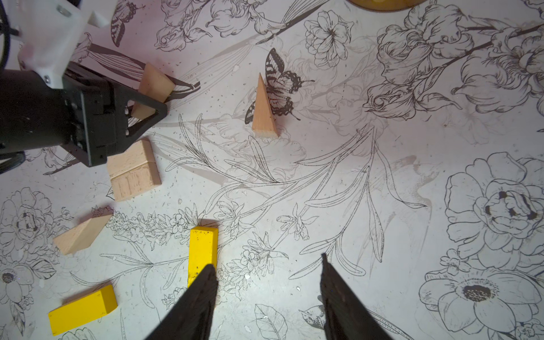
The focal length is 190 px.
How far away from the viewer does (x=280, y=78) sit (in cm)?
23.2

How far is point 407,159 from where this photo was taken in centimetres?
20.4

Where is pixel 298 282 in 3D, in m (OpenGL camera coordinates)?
(0.035, -0.123, -0.217)

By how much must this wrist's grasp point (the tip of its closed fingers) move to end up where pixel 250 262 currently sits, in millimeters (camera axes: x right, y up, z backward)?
(-22, -56, -133)

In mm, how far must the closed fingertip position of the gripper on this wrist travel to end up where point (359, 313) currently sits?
43

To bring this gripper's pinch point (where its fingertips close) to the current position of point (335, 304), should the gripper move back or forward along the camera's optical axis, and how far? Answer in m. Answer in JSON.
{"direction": "back", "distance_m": 0.020}

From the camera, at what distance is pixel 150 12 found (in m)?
0.269

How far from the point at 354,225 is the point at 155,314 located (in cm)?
26.9

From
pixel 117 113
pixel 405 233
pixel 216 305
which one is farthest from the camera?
pixel 216 305

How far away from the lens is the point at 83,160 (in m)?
0.174

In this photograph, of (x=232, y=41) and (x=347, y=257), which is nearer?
(x=347, y=257)

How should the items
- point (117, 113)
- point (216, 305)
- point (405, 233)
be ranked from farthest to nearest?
point (216, 305) > point (405, 233) > point (117, 113)

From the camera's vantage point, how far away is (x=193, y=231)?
8.92 inches

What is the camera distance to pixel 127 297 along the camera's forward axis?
0.254 metres

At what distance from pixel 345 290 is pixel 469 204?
0.688 ft

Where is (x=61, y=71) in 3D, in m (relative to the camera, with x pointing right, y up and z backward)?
(-0.161, 0.069, -0.148)

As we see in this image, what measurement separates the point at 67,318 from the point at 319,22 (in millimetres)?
477

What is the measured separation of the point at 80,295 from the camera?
0.267 metres

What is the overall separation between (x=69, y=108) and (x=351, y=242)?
29.1cm

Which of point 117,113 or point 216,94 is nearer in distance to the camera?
point 117,113

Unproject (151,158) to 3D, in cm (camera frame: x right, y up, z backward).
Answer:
(-15.2, 1.0, -25.0)

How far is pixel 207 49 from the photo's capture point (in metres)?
0.251

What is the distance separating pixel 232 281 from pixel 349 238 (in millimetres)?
145

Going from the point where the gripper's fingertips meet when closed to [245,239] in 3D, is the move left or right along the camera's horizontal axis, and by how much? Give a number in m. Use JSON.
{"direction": "left", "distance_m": 0.028}

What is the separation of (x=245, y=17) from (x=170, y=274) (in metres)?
0.323

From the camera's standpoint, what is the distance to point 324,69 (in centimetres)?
22.4
